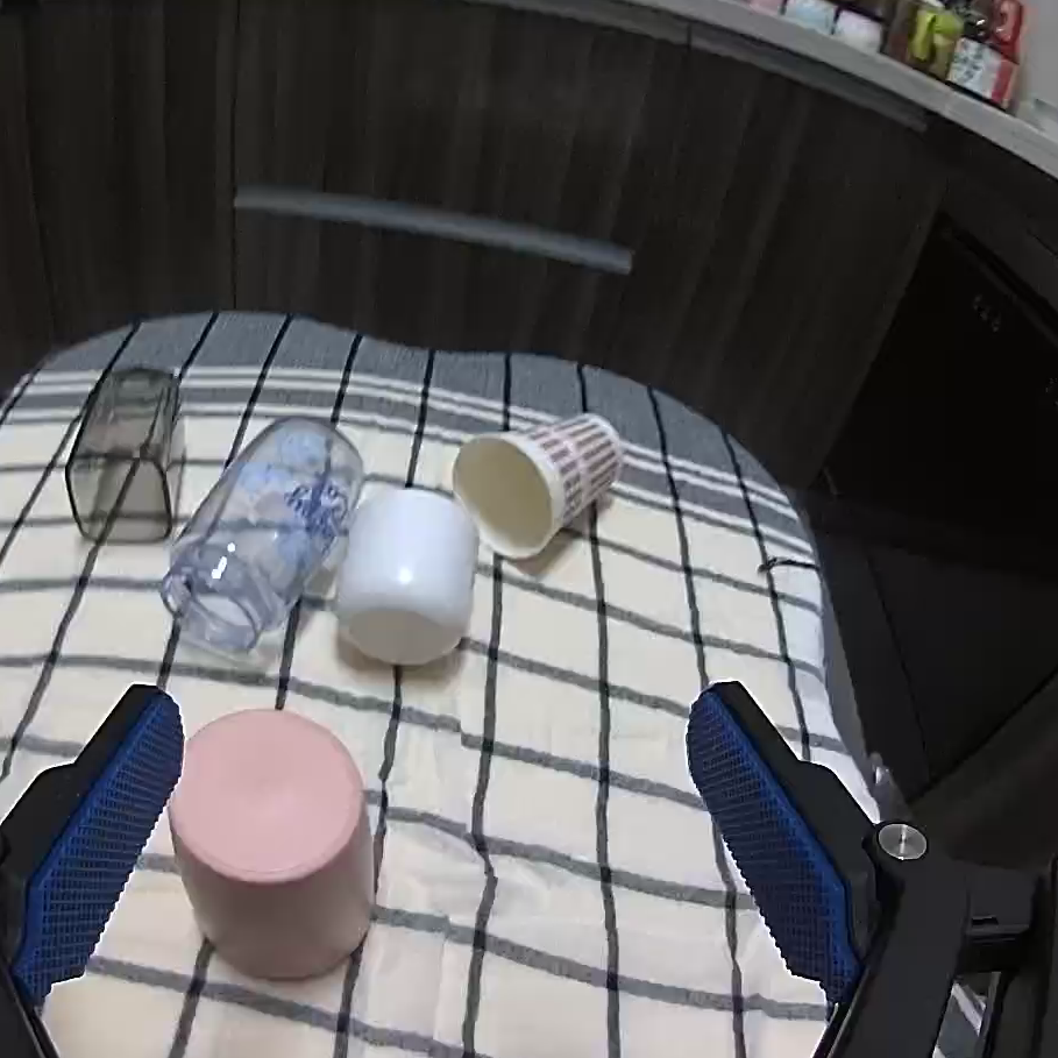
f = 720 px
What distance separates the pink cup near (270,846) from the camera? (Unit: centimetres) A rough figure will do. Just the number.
18
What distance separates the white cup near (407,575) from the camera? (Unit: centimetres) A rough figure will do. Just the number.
32
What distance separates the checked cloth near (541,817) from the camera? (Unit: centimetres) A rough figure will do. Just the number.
30
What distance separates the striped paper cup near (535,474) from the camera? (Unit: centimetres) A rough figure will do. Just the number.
38
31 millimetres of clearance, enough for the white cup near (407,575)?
no
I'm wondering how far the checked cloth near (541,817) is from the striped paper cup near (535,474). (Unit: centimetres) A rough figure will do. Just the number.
18
